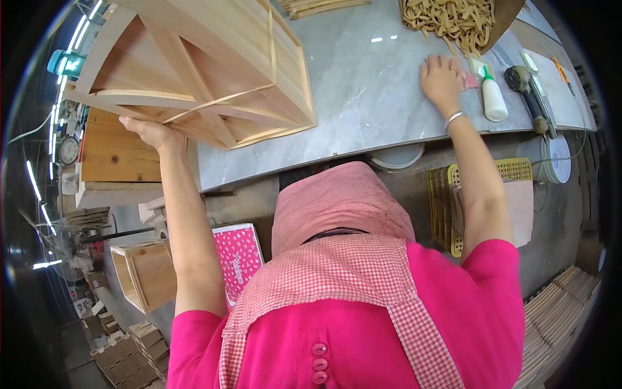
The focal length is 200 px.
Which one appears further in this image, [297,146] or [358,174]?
[358,174]

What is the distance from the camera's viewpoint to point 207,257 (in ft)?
0.938

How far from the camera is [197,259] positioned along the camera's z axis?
275 millimetres

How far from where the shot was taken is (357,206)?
503mm

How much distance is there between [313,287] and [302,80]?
41.3cm

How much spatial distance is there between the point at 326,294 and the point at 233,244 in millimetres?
761

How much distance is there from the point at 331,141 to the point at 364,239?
0.249m

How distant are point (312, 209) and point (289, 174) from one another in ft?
0.515

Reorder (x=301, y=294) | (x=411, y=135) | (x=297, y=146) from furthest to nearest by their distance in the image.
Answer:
(x=297, y=146)
(x=411, y=135)
(x=301, y=294)

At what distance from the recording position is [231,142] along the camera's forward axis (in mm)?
450

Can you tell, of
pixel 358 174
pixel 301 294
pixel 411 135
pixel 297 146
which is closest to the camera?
pixel 301 294

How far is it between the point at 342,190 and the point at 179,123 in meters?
0.423

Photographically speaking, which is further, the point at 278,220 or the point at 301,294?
the point at 278,220

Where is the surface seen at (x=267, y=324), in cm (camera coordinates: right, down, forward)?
(-4.3, 13.6, 18.2)

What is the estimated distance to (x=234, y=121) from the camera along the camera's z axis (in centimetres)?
35.7

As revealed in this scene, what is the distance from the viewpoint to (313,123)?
1.347 ft

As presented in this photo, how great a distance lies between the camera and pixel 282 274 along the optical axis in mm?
220

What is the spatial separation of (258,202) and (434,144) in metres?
1.092

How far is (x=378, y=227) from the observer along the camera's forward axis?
1.360 feet

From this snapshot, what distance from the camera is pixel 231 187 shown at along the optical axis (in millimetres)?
1302

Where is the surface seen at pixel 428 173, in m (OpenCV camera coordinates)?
(0.653, -0.131, 0.925)

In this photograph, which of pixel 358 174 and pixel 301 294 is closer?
pixel 301 294

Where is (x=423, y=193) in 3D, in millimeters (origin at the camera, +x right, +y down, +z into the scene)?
(645, -26, 974)
